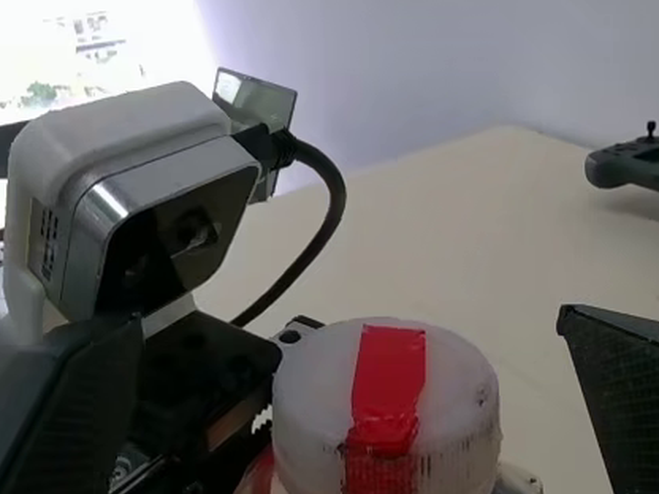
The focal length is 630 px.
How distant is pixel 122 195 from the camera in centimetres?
11.7

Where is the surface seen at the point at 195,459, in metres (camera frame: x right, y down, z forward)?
(-0.030, 0.047, 0.135)

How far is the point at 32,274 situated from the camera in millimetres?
146

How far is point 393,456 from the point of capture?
9.3cm

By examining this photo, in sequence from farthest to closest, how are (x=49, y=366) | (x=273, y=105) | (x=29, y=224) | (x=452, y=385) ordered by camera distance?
1. (x=273, y=105)
2. (x=29, y=224)
3. (x=452, y=385)
4. (x=49, y=366)

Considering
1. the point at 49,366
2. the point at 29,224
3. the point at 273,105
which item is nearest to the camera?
the point at 49,366

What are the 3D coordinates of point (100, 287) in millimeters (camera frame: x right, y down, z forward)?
(-48, 9, 128)

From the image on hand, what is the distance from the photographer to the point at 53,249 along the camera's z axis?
0.129 metres

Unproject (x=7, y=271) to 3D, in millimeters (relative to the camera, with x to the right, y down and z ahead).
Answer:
(-84, 7, 158)

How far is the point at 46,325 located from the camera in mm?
156

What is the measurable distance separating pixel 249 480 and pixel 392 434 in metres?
0.056

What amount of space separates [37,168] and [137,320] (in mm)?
45

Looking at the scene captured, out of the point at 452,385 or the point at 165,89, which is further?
the point at 165,89

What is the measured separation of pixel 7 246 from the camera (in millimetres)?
148

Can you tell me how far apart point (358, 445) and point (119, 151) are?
7.3 cm

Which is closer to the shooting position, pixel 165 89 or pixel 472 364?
pixel 472 364

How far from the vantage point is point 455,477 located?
0.315ft

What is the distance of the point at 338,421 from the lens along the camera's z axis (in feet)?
0.325

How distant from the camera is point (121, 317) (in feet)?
0.309

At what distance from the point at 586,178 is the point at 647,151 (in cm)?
5.7

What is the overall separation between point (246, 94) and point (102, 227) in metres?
0.936

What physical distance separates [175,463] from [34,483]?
78 millimetres

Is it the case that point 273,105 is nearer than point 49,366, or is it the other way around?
point 49,366
